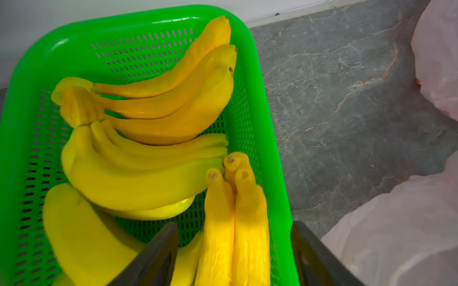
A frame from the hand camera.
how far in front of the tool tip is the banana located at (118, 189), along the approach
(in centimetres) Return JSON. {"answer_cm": 5.1}
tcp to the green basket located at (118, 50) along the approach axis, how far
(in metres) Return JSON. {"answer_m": 0.172}
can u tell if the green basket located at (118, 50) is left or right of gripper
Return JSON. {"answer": "left"}
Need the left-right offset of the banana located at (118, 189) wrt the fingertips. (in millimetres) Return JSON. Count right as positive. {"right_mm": -104}
